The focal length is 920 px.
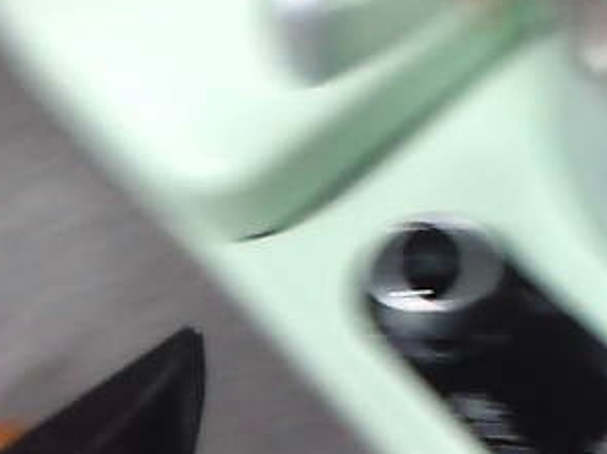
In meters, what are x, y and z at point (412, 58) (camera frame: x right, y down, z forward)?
(0.034, -0.053, 0.289)

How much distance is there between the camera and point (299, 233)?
11.71 inches

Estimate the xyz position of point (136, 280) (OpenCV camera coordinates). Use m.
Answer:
(-0.062, 0.020, 0.365)

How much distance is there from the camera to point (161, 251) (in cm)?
36.9

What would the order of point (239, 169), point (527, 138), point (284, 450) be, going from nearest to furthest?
point (239, 169) < point (527, 138) < point (284, 450)

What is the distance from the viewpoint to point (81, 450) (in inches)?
3.73

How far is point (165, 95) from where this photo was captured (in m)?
0.295

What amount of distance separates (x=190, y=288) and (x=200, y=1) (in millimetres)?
109

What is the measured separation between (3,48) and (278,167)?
0.216 meters

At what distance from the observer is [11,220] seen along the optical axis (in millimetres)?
390

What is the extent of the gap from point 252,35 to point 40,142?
0.145 metres

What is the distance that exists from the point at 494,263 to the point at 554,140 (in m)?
0.052

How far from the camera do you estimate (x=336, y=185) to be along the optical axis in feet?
0.995

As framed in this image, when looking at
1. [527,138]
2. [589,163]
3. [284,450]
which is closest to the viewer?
[589,163]

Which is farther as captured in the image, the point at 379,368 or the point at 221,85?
the point at 221,85

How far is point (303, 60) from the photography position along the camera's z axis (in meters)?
0.277

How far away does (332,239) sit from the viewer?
29.4 centimetres

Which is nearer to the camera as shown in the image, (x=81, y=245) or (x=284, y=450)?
(x=284, y=450)

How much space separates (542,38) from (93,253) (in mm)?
190

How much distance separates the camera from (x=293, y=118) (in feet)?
0.923

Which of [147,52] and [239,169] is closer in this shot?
[239,169]

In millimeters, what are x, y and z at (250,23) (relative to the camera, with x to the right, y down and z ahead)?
(-18, -67, 303)

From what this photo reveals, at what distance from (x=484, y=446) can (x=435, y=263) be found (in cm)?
5.1
